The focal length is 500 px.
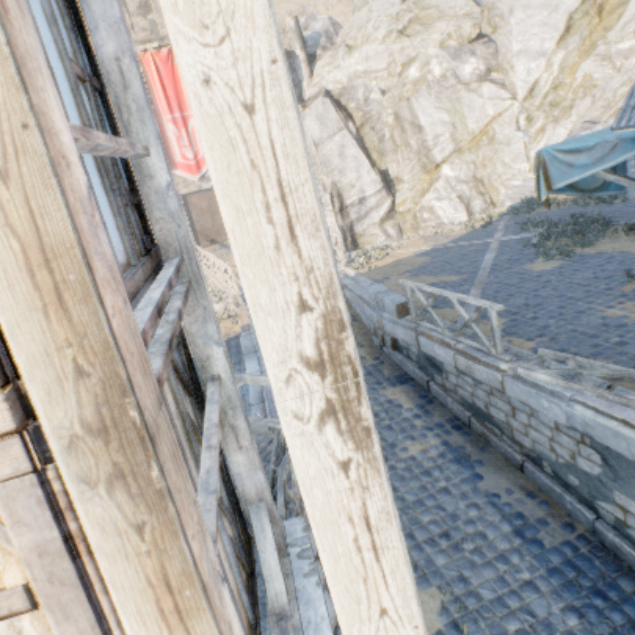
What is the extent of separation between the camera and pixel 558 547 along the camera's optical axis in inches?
328

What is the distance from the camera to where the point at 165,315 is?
2.94 meters

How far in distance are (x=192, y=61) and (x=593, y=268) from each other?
13.8 m

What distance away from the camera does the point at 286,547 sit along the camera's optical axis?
486cm

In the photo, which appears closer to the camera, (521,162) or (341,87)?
(521,162)

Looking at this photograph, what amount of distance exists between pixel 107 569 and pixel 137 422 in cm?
46

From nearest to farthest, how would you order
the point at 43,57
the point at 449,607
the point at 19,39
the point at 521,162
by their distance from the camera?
the point at 19,39, the point at 43,57, the point at 449,607, the point at 521,162

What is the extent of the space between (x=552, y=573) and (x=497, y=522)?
1.03 m

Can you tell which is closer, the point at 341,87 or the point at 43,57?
the point at 43,57

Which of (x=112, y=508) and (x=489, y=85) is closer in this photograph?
(x=112, y=508)

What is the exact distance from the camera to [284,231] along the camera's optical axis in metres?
1.27

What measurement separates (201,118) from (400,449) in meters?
10.1

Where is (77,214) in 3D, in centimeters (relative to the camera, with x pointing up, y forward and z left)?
(26, 120, 61)

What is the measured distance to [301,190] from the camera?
1254 mm

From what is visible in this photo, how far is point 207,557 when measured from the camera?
1.64 m

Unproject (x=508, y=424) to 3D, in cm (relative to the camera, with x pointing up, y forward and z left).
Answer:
(-189, 970, -343)

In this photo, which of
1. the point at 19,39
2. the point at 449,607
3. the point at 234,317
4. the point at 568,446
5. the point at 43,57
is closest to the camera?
the point at 19,39

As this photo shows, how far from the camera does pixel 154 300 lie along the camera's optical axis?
2.44m

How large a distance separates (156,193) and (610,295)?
1058 cm

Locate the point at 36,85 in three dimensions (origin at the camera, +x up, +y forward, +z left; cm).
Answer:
(57, 113, 69)

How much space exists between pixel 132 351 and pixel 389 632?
1179 millimetres

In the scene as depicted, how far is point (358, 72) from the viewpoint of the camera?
3641cm

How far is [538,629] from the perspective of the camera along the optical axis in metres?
7.38
